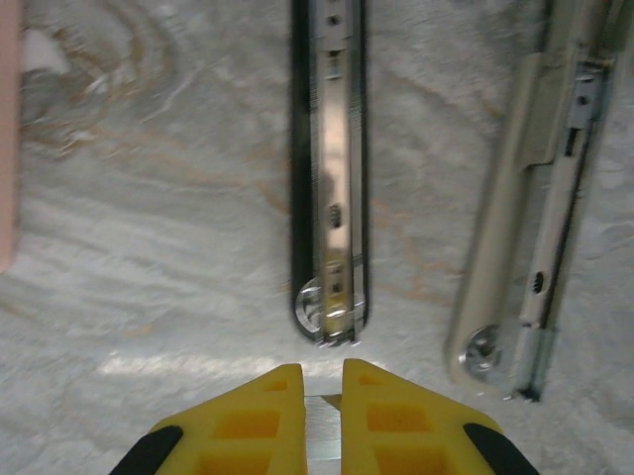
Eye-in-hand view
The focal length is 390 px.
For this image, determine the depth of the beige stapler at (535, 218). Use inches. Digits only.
6.1
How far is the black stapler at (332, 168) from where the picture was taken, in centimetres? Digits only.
14.4
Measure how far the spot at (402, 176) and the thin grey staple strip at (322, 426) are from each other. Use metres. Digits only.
0.112
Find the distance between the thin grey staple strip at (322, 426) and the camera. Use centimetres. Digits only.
10.0
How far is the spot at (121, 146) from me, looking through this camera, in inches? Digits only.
6.6
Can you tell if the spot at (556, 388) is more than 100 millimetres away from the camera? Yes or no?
yes
